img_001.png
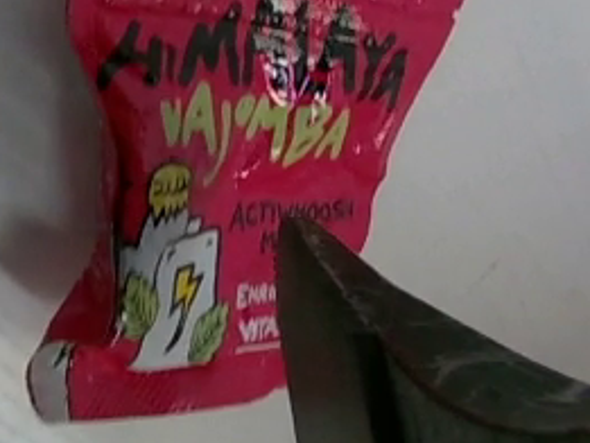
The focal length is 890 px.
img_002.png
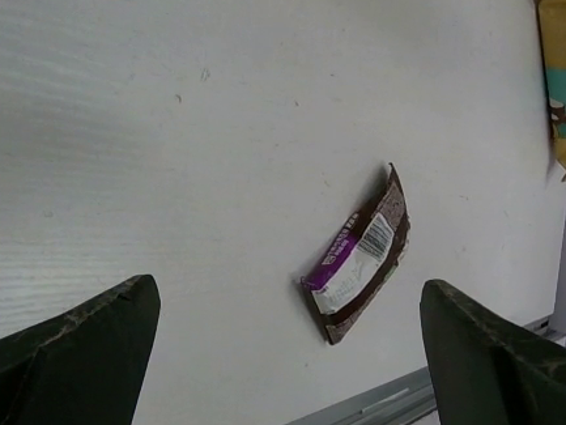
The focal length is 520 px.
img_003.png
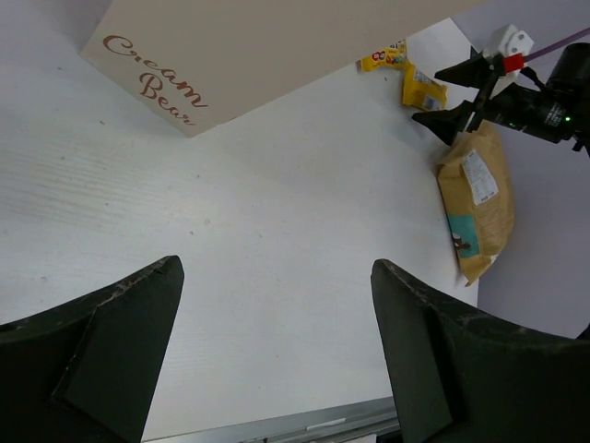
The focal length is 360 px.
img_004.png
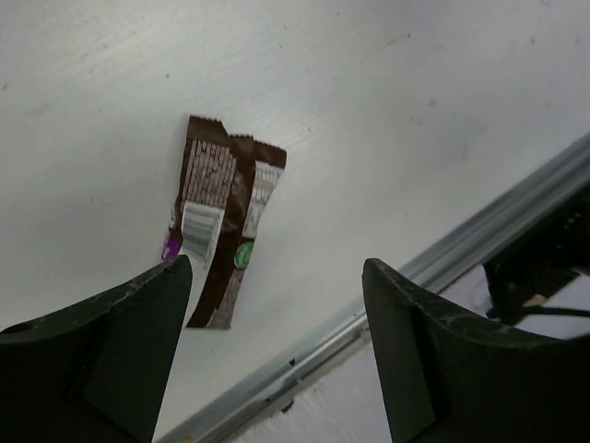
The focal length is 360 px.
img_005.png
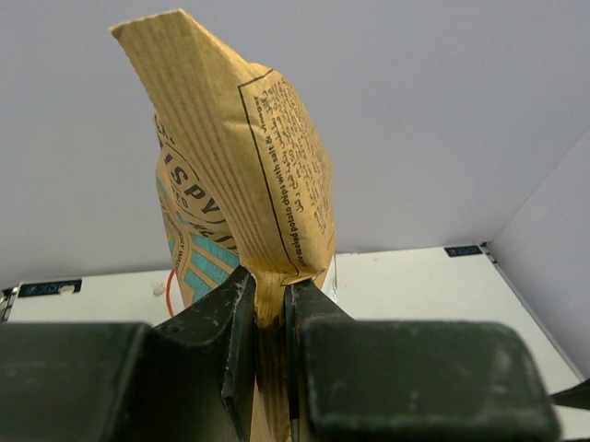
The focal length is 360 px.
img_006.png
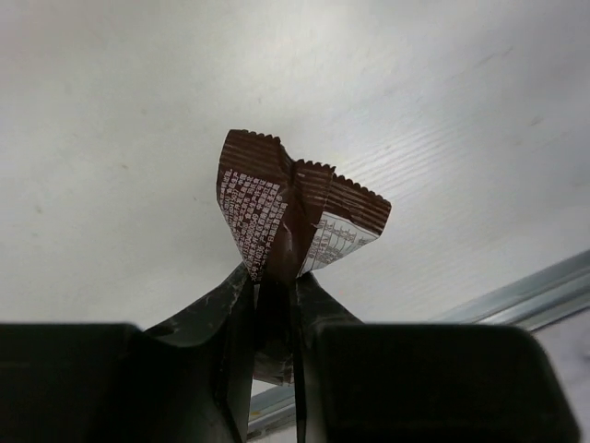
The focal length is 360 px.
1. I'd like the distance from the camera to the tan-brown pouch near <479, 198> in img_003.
24.5in
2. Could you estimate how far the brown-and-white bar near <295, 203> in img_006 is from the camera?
4.4in
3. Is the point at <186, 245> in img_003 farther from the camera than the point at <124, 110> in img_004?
Yep
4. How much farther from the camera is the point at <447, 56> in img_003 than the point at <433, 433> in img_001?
24.3in
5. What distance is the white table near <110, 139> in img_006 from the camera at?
8.9in
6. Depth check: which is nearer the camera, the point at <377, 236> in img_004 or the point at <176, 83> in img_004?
The point at <176, 83> in img_004
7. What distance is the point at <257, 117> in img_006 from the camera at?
8.8in
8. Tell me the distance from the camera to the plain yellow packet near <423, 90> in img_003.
23.0in
